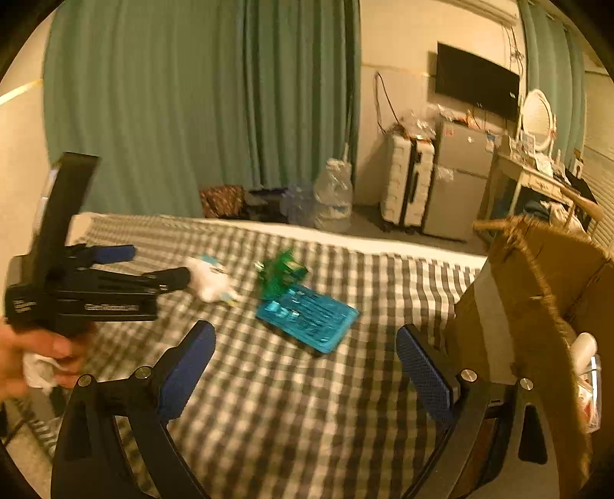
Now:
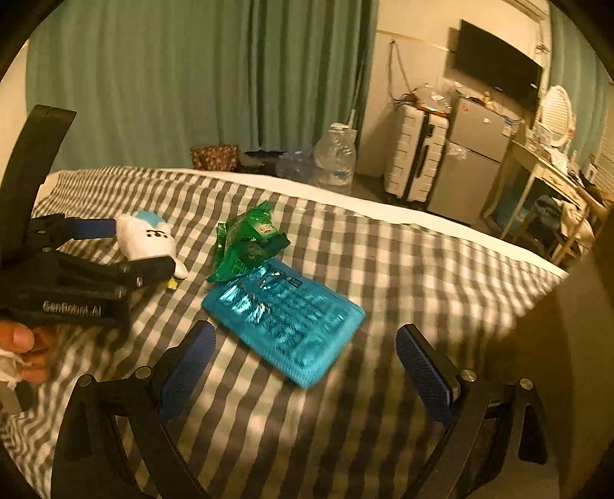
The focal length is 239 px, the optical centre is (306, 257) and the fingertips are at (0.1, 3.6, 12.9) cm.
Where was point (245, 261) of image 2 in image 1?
[282, 286]
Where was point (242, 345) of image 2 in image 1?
[284, 335]
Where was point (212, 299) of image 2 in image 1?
[261, 311]
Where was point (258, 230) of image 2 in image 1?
[289, 266]
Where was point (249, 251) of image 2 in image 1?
[285, 280]
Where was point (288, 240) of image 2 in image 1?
[308, 271]
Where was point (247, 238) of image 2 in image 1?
[283, 272]
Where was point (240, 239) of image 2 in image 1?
[277, 273]
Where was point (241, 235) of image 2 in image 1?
[278, 270]
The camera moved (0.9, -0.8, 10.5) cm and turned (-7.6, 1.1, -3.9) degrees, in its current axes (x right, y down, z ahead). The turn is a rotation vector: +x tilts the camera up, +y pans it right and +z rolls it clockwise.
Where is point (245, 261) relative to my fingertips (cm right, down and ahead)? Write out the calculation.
Same point in image 1: (282, 286)
Lens distortion: small
With the camera's turn undone = (282, 286) rotated by (7.6, -1.1, 3.9) degrees = (277, 252)
Parallax in x = 277 − 245 = 32 px
Pixels from centre = 277 − 306 = -29 px
Depth = (focal length × move right − pixels from centre × move ahead) / parallax = (239 × 0.9 − (-29) × 10.5) / 32 = (215.1 − (-304.5)) / 32 = 519.6 / 32 = 16.2 cm
Right of the camera = (x − centre x) × depth / focal length = (245 − 306) × 16.2 / 239 = -4.1 cm
Down from the camera = (y − centre y) × depth / focal length = (261 − 257) × 16.2 / 239 = 0.3 cm
From the fingertips = (right, down, depth) − fingertips = (-4.1, 0.3, 16.2) − (0.1, 3.6, 12.9) = (-4.2, -3.3, 3.3) cm
Is that point where the fingertips would close? no
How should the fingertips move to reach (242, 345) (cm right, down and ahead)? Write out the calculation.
Same point in image 1: (284, 335)
Lens distortion: small
With the camera's turn undone = (284, 335) rotated by (7.6, -1.1, 3.9) degrees = (276, 300)
Parallax in y = 300 − 345 = -45 px
Pixels from centre = 300 − 257 = 43 px
Depth = (focal length × move down − pixels from centre × move ahead) / parallax = (239 × (-0.8) − 43 × 10.5) / (-45) = (-191.2 − 451.5) / (-45) = -642.7 / (-45) = 14.3 cm
Right of the camera ≈ -4.1 cm
Down from the camera ≈ 5.7 cm
From the fingertips = (right, down, depth) − fingertips = (-4.1, 5.7, 14.3) − (0.1, 3.6, 12.9) = (-4.2, 2.1, 1.4) cm
Is that point where the fingertips would close? no
